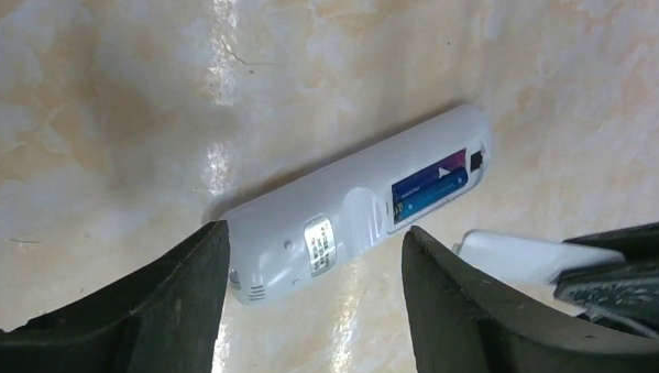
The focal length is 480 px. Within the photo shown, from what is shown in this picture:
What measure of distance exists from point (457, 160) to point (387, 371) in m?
0.15

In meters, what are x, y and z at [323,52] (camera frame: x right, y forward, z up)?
(-0.002, 0.181, 0.051)

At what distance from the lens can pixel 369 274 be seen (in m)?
0.25

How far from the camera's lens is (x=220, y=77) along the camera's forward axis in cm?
16.1

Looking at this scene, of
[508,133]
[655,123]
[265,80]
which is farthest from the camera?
[655,123]

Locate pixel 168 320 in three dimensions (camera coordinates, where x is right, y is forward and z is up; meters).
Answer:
(-0.030, 0.088, -0.025)

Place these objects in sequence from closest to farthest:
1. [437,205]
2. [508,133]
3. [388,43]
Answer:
[388,43], [437,205], [508,133]

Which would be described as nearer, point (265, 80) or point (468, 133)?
point (265, 80)

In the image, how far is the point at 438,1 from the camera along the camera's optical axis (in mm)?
204

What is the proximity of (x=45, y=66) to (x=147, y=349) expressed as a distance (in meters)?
0.10

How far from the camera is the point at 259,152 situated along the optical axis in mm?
182

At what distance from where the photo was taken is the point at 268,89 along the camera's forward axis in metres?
0.17

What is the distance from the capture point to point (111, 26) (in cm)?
13.5

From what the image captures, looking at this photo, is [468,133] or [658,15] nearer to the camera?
[468,133]

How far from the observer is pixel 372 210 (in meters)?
0.20

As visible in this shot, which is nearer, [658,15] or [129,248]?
[129,248]

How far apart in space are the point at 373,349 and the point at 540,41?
19.4cm

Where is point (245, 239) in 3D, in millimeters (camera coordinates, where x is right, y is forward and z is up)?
(-31, 175, -19)

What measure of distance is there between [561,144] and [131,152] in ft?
0.87

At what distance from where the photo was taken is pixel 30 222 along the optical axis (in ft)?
0.47

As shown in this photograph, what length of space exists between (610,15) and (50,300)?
323mm

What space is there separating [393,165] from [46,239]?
133 mm

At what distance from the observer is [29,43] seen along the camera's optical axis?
0.12m
